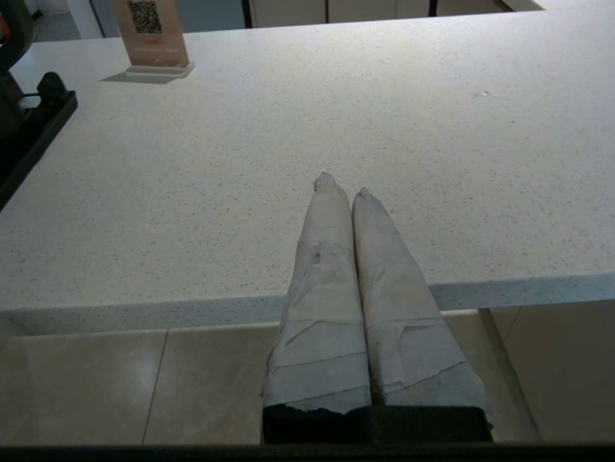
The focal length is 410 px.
Out of point (360, 52) and point (529, 325), the one further from the camera is point (529, 325).
Point (138, 20) sits 61 cm from the camera.
Between point (483, 341) and point (24, 249), the one closer to the camera is point (24, 249).
How much farther point (574, 74) is than point (514, 256) from the camera: 22 cm.
